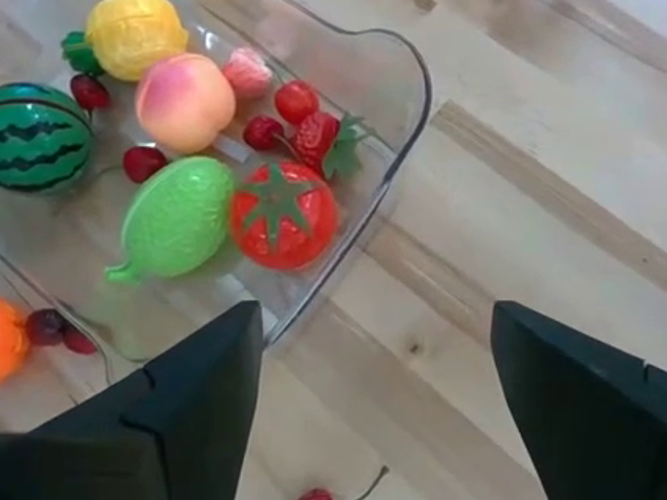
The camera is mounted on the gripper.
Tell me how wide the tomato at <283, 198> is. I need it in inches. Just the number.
2.0

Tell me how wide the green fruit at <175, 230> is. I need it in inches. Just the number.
1.9

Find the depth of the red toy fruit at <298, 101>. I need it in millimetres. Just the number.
283

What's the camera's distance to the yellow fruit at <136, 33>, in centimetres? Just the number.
28.1

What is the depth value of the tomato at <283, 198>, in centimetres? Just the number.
24.3

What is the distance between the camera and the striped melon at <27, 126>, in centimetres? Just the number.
26.7

